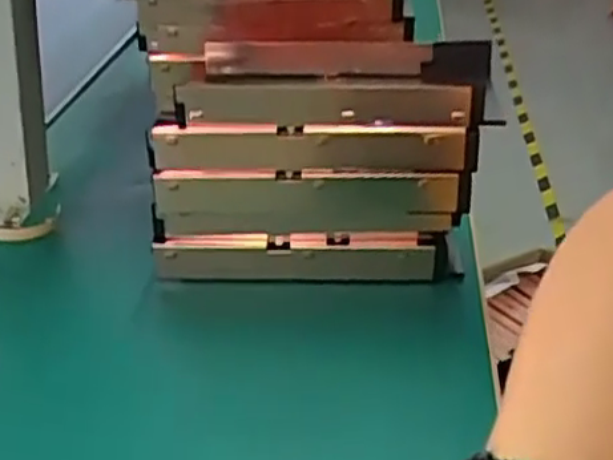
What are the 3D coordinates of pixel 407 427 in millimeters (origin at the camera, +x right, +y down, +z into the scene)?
(64, 125, 542)

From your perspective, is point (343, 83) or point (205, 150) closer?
point (205, 150)

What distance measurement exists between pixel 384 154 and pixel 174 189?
116 mm

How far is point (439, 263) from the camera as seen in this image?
503mm

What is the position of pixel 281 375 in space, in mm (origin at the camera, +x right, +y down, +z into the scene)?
(-16, 91, 532)

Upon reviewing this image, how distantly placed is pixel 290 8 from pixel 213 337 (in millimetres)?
220

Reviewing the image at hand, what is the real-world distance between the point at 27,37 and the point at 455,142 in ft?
0.979

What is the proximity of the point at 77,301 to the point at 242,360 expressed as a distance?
0.349 feet

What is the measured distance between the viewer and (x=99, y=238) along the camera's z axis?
1.803 ft

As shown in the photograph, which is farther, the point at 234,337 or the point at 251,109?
the point at 234,337

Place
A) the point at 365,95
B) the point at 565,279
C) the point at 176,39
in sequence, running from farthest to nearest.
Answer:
1. the point at 176,39
2. the point at 365,95
3. the point at 565,279

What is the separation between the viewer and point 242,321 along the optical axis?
518 millimetres

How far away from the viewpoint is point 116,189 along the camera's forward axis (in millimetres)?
598

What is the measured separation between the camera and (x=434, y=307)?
1.693 feet

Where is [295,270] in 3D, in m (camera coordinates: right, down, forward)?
(-0.006, 0.024, 0.503)

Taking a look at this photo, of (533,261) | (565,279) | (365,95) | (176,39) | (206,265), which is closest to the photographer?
(565,279)

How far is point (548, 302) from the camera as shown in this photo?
12.17 inches

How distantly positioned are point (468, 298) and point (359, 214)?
0.307 feet

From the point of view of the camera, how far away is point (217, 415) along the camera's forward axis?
1.756 feet

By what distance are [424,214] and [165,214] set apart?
0.478 ft

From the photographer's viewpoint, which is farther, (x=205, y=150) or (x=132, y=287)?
(x=132, y=287)

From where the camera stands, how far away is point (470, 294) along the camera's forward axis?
51.6cm

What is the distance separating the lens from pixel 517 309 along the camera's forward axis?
4.656ft
